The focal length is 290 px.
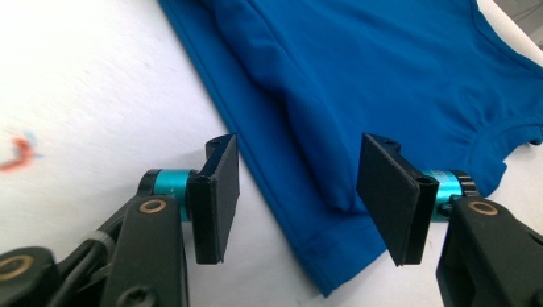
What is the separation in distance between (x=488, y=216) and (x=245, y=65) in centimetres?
11.1

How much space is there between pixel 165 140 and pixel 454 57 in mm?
250

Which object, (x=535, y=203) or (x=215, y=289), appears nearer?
(x=215, y=289)

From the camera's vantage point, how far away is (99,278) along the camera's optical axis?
5.9 cm

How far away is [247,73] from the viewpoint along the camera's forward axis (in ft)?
0.454

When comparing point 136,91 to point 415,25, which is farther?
point 415,25

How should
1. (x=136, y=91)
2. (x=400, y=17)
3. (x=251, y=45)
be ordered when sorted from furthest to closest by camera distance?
(x=400, y=17) → (x=251, y=45) → (x=136, y=91)

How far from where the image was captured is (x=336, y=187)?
108 millimetres

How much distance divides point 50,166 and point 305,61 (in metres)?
0.122

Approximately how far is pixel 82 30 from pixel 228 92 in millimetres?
63

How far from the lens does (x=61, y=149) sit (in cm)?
9.2

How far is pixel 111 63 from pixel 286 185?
0.282ft

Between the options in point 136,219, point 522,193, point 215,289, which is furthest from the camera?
point 522,193

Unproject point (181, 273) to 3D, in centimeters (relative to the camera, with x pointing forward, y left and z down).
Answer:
(5.0, 1.6, 2.1)

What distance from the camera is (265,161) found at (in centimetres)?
12.1

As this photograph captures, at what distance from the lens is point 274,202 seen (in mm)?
115

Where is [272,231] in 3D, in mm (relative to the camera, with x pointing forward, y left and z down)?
(109, 0, 30)

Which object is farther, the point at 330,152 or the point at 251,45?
the point at 251,45

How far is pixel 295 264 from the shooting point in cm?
10.7

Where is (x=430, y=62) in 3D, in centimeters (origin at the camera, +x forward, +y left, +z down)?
(22.1, -12.4, -7.1)

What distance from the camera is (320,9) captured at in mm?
189

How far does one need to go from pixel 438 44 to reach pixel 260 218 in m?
0.231

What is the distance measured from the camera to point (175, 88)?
121 millimetres
